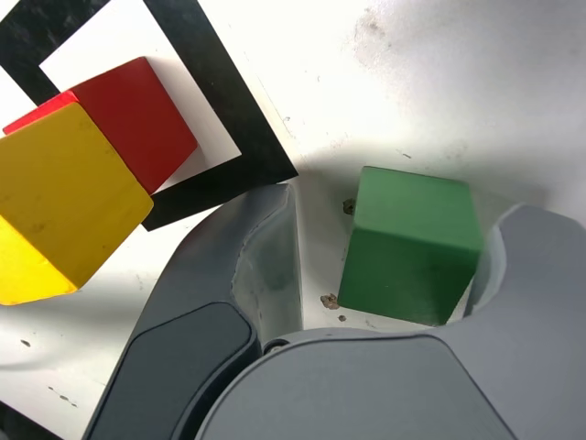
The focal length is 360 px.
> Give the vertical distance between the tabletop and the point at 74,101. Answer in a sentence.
Relative to the tabletop, the height of the point at 74,101 is 0.041 m.
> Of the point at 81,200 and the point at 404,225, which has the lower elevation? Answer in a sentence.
The one that's lower is the point at 404,225.
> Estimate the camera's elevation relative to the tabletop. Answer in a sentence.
The lens's height over the tabletop is 0.128 m.
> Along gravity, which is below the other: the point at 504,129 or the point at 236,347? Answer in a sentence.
Of the point at 504,129 and the point at 236,347, the point at 504,129 is lower.
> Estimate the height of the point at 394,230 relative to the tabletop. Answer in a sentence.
Relative to the tabletop, the height of the point at 394,230 is 0.038 m.
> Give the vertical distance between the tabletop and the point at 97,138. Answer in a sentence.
Relative to the tabletop, the height of the point at 97,138 is 0.044 m.
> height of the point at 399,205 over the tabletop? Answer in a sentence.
Relative to the tabletop, the height of the point at 399,205 is 0.024 m.
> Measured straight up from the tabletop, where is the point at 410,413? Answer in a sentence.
Measured up from the tabletop, the point at 410,413 is at 0.103 m.
